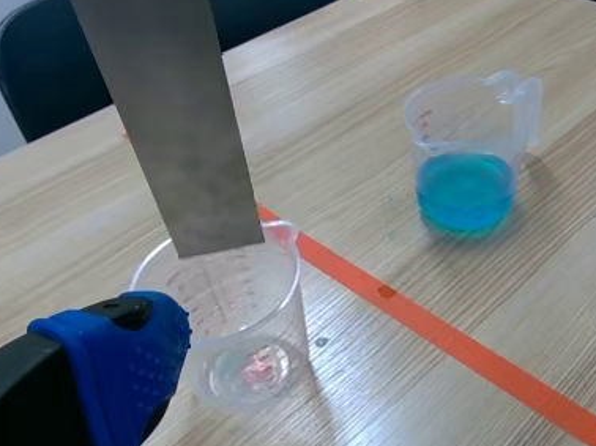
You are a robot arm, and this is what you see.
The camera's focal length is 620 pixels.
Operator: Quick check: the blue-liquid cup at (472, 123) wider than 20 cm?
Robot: No.
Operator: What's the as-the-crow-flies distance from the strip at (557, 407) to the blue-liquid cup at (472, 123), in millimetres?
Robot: 236
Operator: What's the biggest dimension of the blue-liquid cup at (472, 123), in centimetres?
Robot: 11.5
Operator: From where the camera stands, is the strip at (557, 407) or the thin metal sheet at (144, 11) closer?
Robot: thin metal sheet
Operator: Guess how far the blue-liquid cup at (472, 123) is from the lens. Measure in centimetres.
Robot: 48.4
